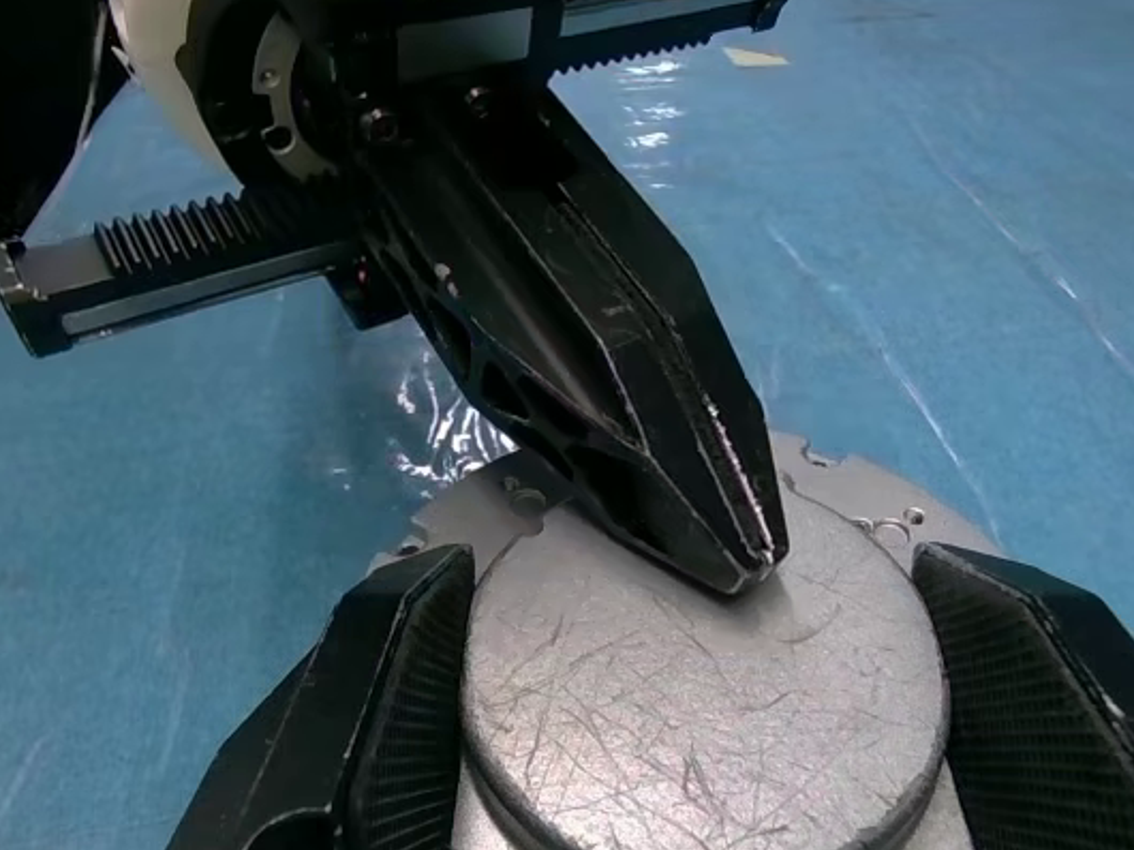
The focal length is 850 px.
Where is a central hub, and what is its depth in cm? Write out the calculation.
Pixel: (705, 761)
Edge pixels: (469, 740), (947, 704)
Apparent size = sqrt((947 - 469)**2 + (740 - 704)**2) = 479 px
Actual size ~ 4.7 cm
Distance = focal length * actual size / apparent size = 850 * 4.7 / 479 = 8.3 cm
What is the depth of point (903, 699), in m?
0.084
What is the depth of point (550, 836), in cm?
7.6
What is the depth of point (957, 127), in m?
0.300
